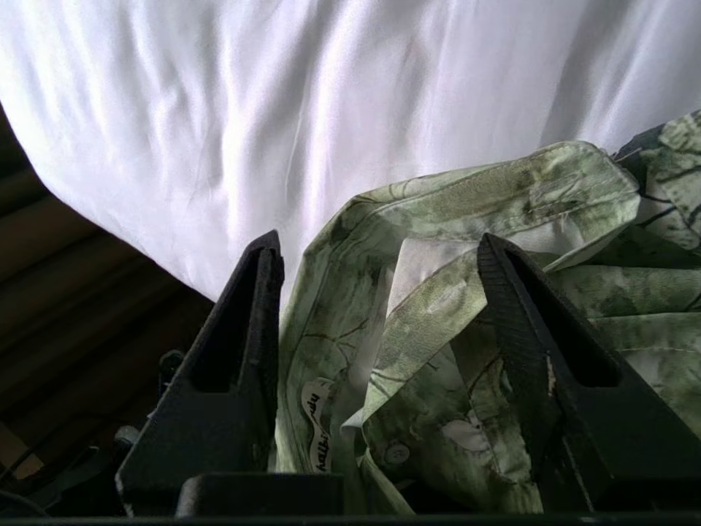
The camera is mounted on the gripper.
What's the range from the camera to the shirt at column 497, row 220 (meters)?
0.165
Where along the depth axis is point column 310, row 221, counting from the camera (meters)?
0.293
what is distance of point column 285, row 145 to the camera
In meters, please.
0.276
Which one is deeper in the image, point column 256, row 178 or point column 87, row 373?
point column 87, row 373
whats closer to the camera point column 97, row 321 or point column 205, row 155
point column 205, row 155
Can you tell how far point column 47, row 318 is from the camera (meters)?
1.221
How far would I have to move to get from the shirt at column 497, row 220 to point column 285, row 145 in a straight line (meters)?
0.153
